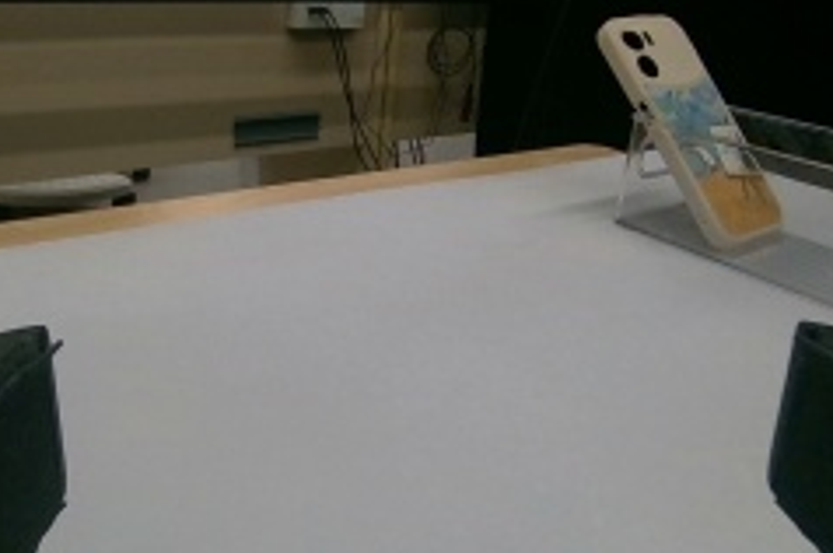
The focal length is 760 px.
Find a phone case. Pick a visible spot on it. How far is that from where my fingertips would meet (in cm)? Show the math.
Where the fingertips would meet: pixel (399, 358), depth ~ 11.4 cm
Phone case: pixel (649, 50), depth ~ 50.5 cm
Forward = object depth - fingertip depth = 50.5 - 11.4 = 39.1 cm
Right of the fingertips ~ 20.0 cm
Down from the fingertips ~ -17.9 cm
Straight-line distance = sqrt(forward**2 + right**2 + down**2) = sqrt(39.1**2 + 20.0**2 + (-17.9)**2) = 47.4 cm
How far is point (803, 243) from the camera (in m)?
0.451
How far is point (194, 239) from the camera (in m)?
0.447
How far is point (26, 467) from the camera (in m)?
0.083
